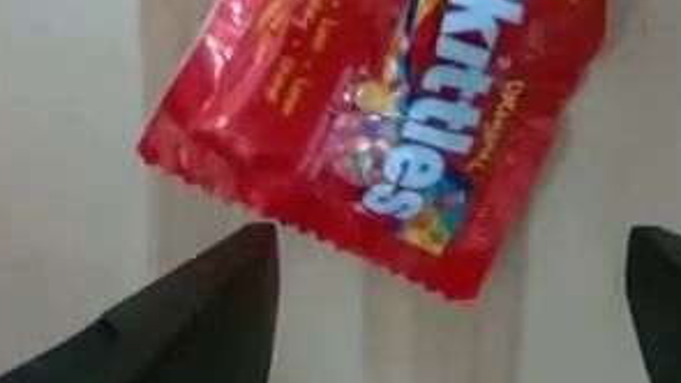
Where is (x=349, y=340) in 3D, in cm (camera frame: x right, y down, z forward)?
(0.2, 3.1, 16.1)

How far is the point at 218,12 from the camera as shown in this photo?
0.13 metres

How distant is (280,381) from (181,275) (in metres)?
0.08

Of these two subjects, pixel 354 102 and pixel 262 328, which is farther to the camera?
pixel 354 102

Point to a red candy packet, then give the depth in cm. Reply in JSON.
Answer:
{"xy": [382, 17], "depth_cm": 12.5}

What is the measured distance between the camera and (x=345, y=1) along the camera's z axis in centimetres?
12.4

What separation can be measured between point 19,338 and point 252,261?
96mm

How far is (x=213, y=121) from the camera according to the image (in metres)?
0.13

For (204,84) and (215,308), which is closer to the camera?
(215,308)

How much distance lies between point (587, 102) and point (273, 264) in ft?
0.24

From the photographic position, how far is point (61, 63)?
0.15 metres

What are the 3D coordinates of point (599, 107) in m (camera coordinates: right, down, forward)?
(0.050, -0.016, 0.141)

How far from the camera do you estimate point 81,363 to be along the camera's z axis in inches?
2.68

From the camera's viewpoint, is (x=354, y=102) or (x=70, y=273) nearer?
(x=354, y=102)

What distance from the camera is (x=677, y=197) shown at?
146mm

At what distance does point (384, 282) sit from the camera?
0.16 metres

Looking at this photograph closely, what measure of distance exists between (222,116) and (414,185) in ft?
0.12

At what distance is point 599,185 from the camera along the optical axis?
0.480ft
